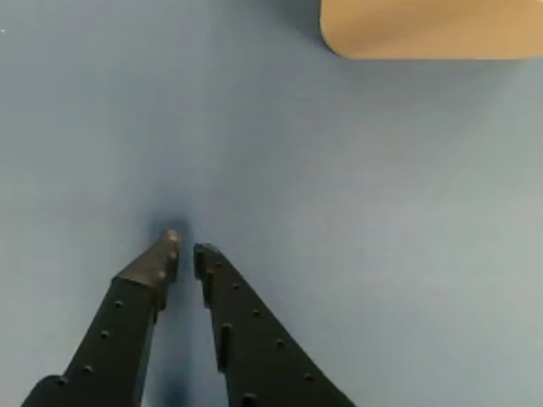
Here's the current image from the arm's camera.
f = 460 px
How far does pixel (x=274, y=80) sit from pixel (x=185, y=320), in centimeters? Tell me briefly.
Answer:
Looks like 8.9 centimeters.
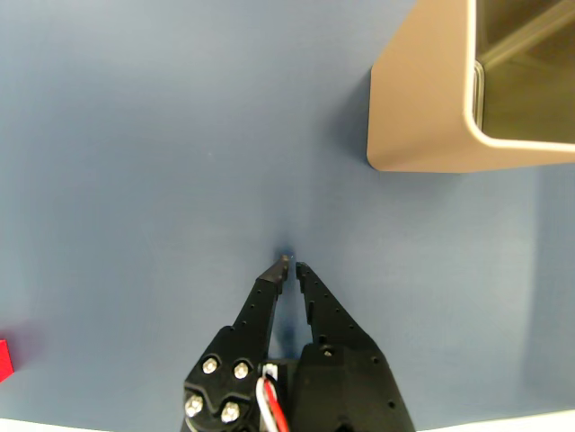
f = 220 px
How far does pixel (x=128, y=418) sit from pixel (x=254, y=58), in centimeters? Tell me briefly.
Answer:
Looks like 29.0 centimeters.
